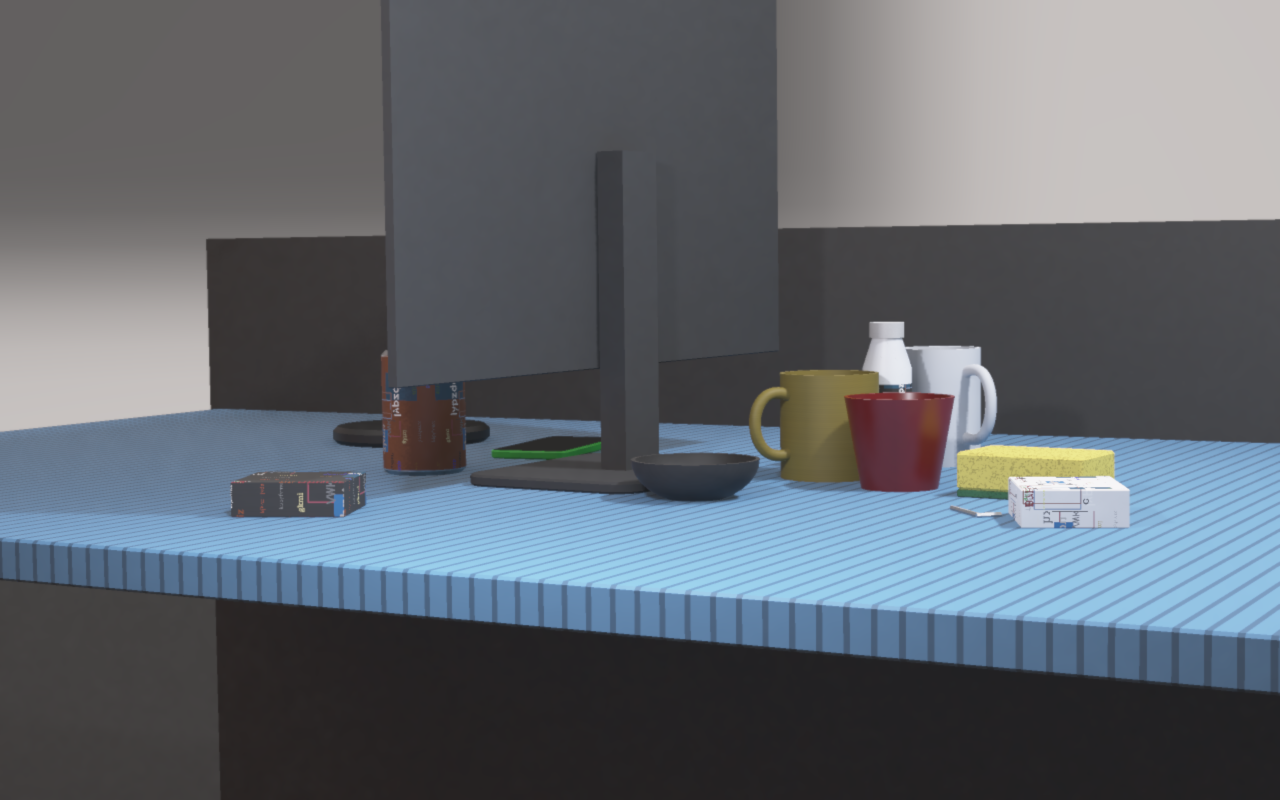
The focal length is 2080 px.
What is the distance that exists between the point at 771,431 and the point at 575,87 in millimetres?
634

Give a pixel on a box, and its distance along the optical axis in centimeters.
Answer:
(1068, 502), 143.7 centimeters

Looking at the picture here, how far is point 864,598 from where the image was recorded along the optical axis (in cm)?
115.7

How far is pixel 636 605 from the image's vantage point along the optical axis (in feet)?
3.96

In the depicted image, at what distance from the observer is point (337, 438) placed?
2.15m

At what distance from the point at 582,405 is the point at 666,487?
0.83 meters

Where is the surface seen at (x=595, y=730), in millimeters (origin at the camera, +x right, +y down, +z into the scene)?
(-52, 389, 2451)

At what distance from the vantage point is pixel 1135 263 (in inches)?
82.81

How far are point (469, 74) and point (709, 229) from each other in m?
0.39

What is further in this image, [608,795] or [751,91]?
[608,795]

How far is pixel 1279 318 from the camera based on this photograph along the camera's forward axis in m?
2.04

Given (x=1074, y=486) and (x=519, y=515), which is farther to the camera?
(x=519, y=515)

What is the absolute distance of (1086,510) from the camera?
56.55 inches

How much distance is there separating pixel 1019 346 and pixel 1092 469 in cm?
59.2

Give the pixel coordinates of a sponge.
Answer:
(1005,462)

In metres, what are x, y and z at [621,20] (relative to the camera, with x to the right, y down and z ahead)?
(-0.016, -0.326, 1.787)

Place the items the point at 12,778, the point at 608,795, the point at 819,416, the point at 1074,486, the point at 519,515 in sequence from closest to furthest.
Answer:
the point at 1074,486 < the point at 519,515 < the point at 819,416 < the point at 608,795 < the point at 12,778

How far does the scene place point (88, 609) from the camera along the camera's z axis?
505.2cm

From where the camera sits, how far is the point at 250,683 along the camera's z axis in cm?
270.2
